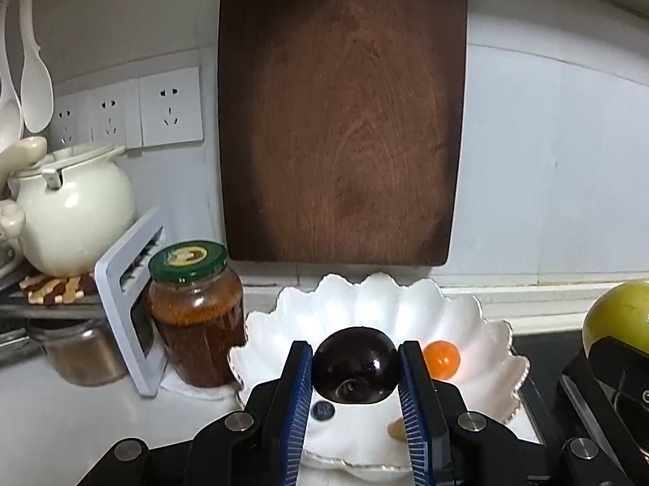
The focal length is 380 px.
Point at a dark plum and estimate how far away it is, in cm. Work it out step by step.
Location: (357, 365)
Edges: (356, 326), (356, 403)
Size in pixels = 403 - 326 = 77 px
Real size ≈ 2.5 cm
Distance = focal length * real size / size in pixels = 380 * 2.5 / 77 = 12.3 cm
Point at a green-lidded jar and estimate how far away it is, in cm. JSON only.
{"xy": [194, 291], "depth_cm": 33.1}
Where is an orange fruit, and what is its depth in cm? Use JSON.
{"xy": [442, 357], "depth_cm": 37.8}
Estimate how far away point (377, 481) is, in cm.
28.3
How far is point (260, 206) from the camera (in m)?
0.42
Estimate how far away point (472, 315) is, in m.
0.42
